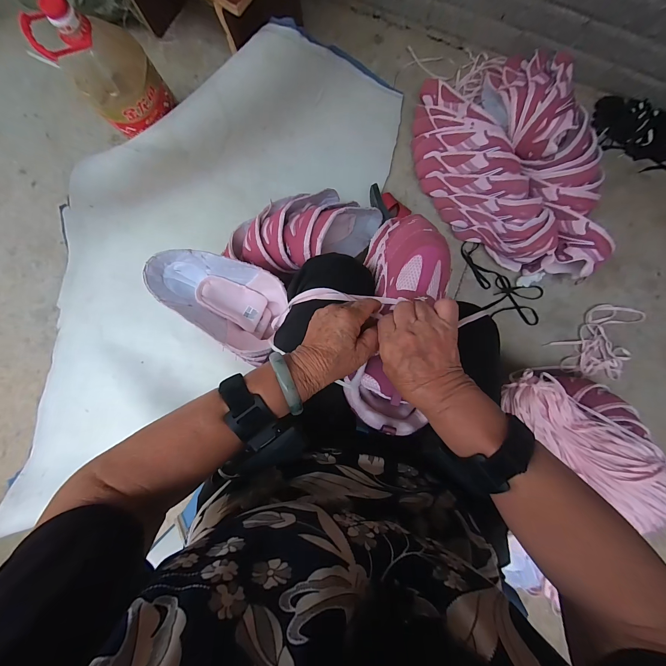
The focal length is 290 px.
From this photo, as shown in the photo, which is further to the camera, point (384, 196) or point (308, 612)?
point (384, 196)

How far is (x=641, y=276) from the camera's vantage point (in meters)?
0.773

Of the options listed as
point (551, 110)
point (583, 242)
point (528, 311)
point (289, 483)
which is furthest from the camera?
point (528, 311)

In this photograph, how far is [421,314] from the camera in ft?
0.930

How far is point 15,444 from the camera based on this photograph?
0.825 metres

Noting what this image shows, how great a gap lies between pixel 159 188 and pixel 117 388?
53.7 cm

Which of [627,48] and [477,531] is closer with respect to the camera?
[477,531]

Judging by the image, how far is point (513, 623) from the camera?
0.198 meters

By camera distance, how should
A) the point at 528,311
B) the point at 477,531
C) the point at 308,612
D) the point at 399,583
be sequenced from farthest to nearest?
1. the point at 528,311
2. the point at 477,531
3. the point at 399,583
4. the point at 308,612

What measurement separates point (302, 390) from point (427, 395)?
0.118 meters

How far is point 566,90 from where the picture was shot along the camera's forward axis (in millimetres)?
598

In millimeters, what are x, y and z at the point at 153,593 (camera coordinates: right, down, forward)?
(-100, 145, 164)

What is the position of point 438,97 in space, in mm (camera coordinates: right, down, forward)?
(261, -580, 728)

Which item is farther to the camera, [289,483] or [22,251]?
[22,251]

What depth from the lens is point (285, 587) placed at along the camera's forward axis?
0.180m

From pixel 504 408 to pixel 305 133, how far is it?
0.848m

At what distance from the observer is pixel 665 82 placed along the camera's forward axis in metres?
0.690

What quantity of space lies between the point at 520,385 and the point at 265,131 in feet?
2.822

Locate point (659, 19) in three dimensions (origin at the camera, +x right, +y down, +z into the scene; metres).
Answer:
(0.673, -0.647, 0.608)

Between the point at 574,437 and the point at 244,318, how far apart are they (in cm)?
71.9

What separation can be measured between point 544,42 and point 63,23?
101.1cm

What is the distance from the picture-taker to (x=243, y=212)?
83.3cm

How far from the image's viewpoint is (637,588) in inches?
7.62
